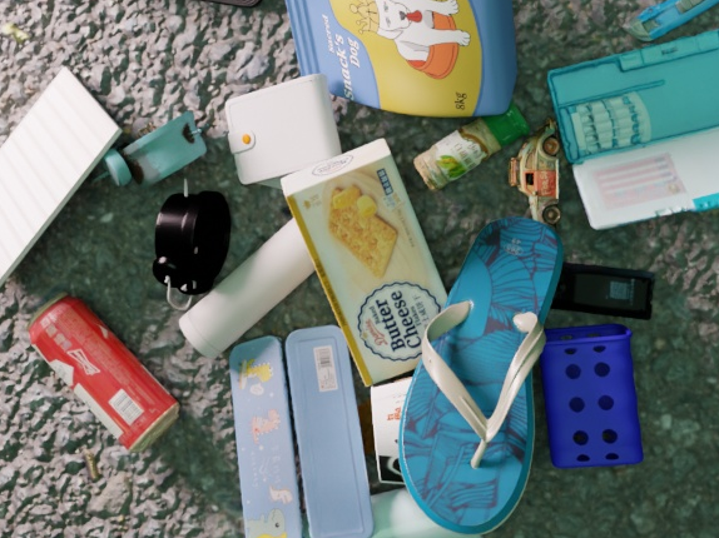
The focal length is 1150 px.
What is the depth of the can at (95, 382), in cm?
113.7
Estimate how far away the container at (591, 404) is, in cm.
104.6
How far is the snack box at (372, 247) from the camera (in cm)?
106.3
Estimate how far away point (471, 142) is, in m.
1.075
